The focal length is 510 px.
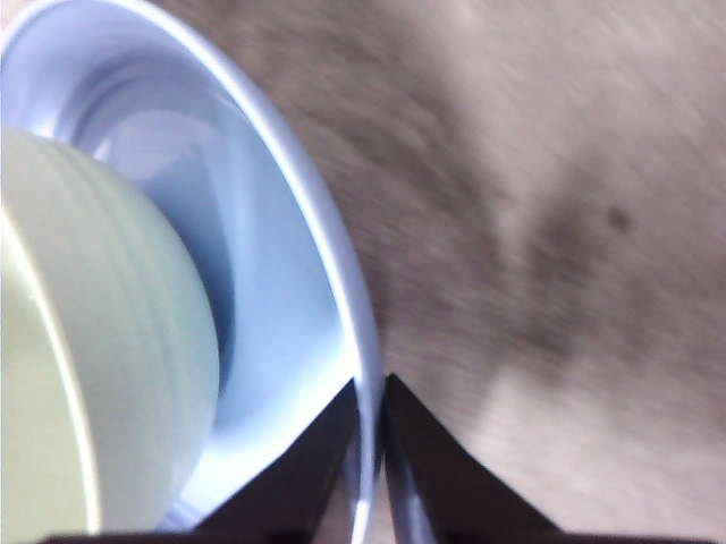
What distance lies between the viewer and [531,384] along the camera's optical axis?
0.124 meters

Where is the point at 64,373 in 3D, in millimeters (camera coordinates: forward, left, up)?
(92, 55, -19)

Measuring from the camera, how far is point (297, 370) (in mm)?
141

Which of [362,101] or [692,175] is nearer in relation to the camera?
[692,175]

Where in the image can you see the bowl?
(92, 341)

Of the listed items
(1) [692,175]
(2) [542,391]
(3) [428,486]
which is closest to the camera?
(3) [428,486]

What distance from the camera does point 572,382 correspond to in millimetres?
118

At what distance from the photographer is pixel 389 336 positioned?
0.147 m

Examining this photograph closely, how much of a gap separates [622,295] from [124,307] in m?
0.103

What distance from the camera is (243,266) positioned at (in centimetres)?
14.5

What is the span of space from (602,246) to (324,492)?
75mm

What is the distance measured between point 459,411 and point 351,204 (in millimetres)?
65

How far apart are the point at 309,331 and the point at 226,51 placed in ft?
0.311

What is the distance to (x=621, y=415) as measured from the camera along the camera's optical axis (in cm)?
11.3

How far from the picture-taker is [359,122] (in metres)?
0.138

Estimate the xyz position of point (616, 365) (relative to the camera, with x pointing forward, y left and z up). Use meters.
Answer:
(0.111, -0.053, -0.021)

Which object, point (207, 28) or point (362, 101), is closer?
point (362, 101)

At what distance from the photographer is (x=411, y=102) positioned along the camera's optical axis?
0.127 m
